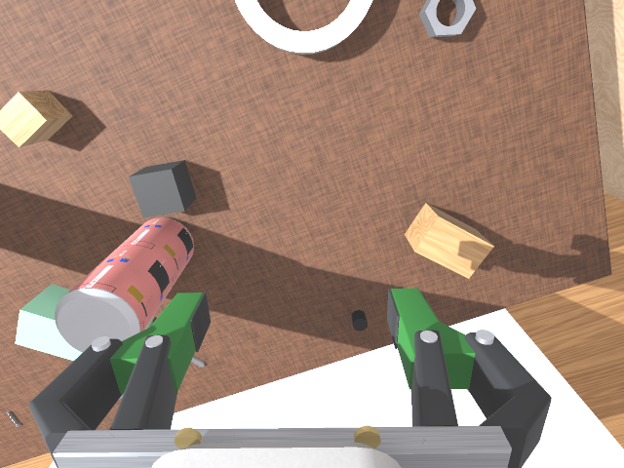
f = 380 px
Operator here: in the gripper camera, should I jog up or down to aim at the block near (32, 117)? Up.
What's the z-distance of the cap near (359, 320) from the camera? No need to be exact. 380 mm.
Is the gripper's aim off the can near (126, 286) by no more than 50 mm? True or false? False.
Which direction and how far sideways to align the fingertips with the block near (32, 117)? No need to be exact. 207 mm left.
